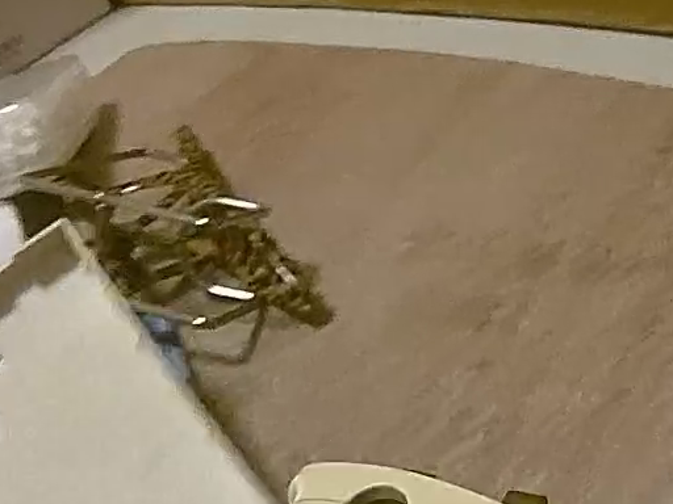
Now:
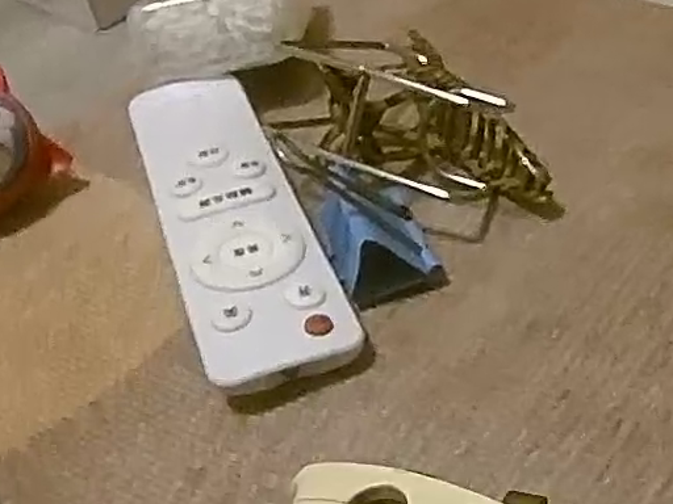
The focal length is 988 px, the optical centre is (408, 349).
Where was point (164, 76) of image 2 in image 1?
out of view
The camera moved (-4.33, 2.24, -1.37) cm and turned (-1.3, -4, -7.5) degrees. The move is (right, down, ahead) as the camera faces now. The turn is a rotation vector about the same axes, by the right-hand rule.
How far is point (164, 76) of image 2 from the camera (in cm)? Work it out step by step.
In image 1: out of view, so can't triangulate
Depth ≈ 32.8 cm
